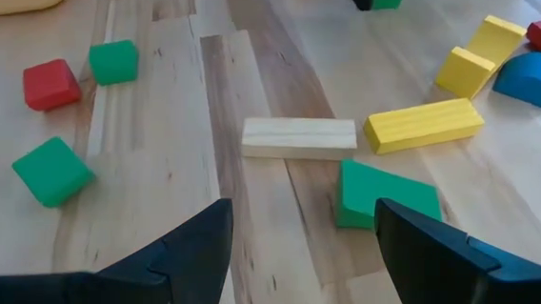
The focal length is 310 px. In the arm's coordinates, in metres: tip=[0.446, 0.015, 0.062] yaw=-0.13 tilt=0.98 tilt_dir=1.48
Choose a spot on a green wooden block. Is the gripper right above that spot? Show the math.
Green wooden block: pixel (50, 170)
Going straight down, the gripper lands at: (305, 269)
Error right in the picture ≈ -0.149 m
Error up in the picture ≈ 0.053 m
Picture right, in the arm's axes = (cos(yaw), sin(yaw)) = (cos(-0.13), sin(-0.13)) = (0.992, -0.130)
Picture up, in the arm's axes = (-sin(yaw), cos(yaw)) = (0.130, 0.992)
Move = error right × picture right + error up × picture up = -0.149 × (0.992, -0.130) + 0.053 × (0.130, 0.992) = (-0.141, 0.072) m
New position = tip + move = (0.446, 0.015) + (-0.141, 0.072) = (0.305, 0.087) m
Distance to move = √((-0.141)² + 0.072²) = 0.158 m
Lined up (within 0.02 m)? 0.158 ≥ 0.02, so no
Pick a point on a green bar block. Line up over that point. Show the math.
Green bar block: pixel (366, 184)
Going straight down, the gripper lands at: (305, 269)
Error right in the picture ≈ 0.034 m
Error up in the picture ≈ 0.039 m
Picture right, in the arm's axes = (cos(yaw), sin(yaw)) = (cos(-0.13), sin(-0.13)) = (0.992, -0.130)
Picture up, in the arm's axes = (-sin(yaw), cos(yaw)) = (0.130, 0.992)
Move = error right × picture right + error up × picture up = 0.034 × (0.992, -0.130) + 0.039 × (0.130, 0.992) = (0.039, 0.034) m
New position = tip + move = (0.446, 0.015) + (0.039, 0.034) = (0.485, 0.049) m
Distance to move = √(0.039² + 0.034²) = 0.052 m
Lined up to begin with (within 0.02 m)? 0.052 ≥ 0.02, so no
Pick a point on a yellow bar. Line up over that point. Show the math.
Yellow bar: pixel (428, 124)
Going straight down, the gripper lands at: (305, 269)
Error right in the picture ≈ 0.082 m
Error up in the picture ≈ 0.085 m
Picture right, in the arm's axes = (cos(yaw), sin(yaw)) = (cos(-0.13), sin(-0.13)) = (0.992, -0.130)
Picture up, in the arm's axes = (-sin(yaw), cos(yaw)) = (0.130, 0.992)
Move = error right × picture right + error up × picture up = 0.082 × (0.992, -0.130) + 0.085 × (0.130, 0.992) = (0.092, 0.074) m
New position = tip + move = (0.446, 0.015) + (0.092, 0.074) = (0.538, 0.089) m
Distance to move = √(0.092² + 0.074²) = 0.118 m
Lined up to begin with (within 0.02 m)? 0.118 ≥ 0.02, so no
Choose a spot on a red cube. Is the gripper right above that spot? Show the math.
Red cube: pixel (50, 87)
Going straight down, the gripper lands at: (305, 269)
Error right in the picture ≈ -0.180 m
Error up in the picture ≈ 0.125 m
Picture right, in the arm's axes = (cos(yaw), sin(yaw)) = (cos(-0.13), sin(-0.13)) = (0.992, -0.130)
Picture up, in the arm's axes = (-sin(yaw), cos(yaw)) = (0.130, 0.992)
Move = error right × picture right + error up × picture up = -0.180 × (0.992, -0.130) + 0.125 × (0.130, 0.992) = (-0.162, 0.147) m
New position = tip + move = (0.446, 0.015) + (-0.162, 0.147) = (0.284, 0.162) m
Distance to move = √((-0.162)² + 0.147²) = 0.219 m
Lined up (within 0.02 m)? 0.219 ≥ 0.02, so no
